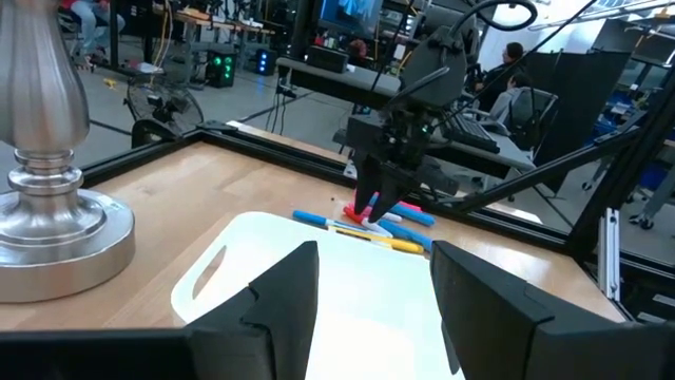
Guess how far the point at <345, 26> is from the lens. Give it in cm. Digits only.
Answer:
108.0
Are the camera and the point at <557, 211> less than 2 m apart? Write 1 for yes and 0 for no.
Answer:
0
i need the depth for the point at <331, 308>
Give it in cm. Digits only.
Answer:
29.7
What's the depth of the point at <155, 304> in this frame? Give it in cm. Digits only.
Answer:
28.9
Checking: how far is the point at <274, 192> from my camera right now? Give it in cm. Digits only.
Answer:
53.3
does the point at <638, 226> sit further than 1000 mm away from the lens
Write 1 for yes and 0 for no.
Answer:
1
